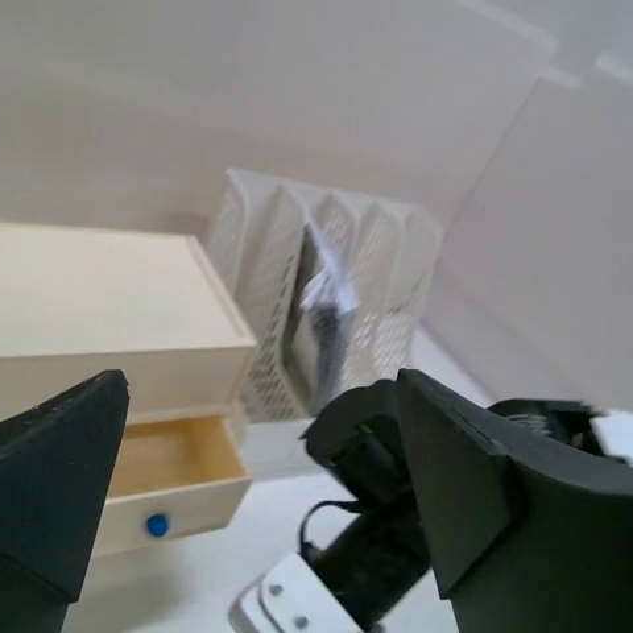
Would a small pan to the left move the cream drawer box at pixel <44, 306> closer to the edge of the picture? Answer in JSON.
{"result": "no"}
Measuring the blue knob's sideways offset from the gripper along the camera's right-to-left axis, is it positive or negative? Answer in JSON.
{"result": "positive"}
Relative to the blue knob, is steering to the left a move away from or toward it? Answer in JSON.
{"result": "toward"}
